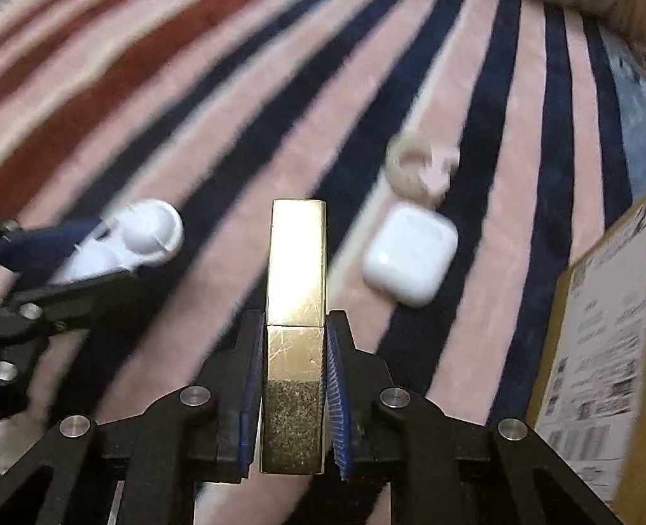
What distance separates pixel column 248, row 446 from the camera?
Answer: 0.073 metres
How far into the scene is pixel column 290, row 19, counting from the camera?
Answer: 0.324 metres
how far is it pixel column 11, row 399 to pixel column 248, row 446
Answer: 0.077 metres
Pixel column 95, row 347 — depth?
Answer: 0.180 metres
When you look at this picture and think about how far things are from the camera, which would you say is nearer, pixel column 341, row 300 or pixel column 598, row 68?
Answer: pixel column 341, row 300
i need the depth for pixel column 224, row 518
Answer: 0.149 metres
